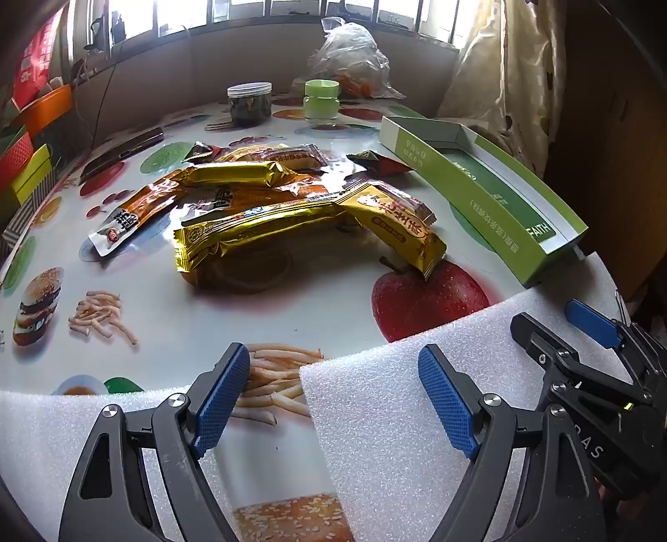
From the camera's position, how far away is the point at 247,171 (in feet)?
0.586

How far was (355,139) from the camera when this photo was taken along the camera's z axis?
0.968ft

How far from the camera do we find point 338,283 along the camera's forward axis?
15.2 centimetres

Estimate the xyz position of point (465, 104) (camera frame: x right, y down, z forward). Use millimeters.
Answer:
(414, -542, 574)

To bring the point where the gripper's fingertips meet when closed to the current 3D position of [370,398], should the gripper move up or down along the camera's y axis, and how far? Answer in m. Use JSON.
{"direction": "down", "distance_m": 0.019}

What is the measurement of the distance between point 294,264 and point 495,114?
784mm

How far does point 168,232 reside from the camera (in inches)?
6.65

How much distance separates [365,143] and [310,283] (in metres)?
0.228

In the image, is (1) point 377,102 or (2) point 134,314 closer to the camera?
(2) point 134,314

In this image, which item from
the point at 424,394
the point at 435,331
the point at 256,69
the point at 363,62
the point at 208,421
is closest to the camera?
the point at 208,421

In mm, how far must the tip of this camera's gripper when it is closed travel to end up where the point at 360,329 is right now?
19

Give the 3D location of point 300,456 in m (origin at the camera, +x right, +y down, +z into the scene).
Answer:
(-0.014, 0.078, 0.093)

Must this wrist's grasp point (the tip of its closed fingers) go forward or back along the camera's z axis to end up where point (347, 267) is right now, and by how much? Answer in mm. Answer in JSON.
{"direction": "forward", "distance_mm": 30}

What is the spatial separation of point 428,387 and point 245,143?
1.030ft

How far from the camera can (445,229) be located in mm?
192

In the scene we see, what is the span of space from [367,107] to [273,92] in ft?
0.853

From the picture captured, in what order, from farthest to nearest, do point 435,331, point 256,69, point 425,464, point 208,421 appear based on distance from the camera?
point 256,69 → point 435,331 → point 425,464 → point 208,421

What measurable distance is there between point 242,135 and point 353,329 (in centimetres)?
30.1

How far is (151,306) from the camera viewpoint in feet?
0.429

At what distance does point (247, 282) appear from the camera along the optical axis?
14.8cm

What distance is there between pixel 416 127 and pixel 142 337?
372 millimetres

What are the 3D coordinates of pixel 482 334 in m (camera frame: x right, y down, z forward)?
(0.089, 0.032, 0.130)

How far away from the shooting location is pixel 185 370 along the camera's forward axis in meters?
0.111

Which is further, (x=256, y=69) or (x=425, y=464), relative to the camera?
(x=256, y=69)

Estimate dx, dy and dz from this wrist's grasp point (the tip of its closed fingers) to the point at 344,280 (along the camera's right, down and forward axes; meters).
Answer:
(0.008, -0.034, 0.024)

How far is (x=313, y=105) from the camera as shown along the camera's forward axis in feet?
1.016

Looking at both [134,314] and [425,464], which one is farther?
[134,314]
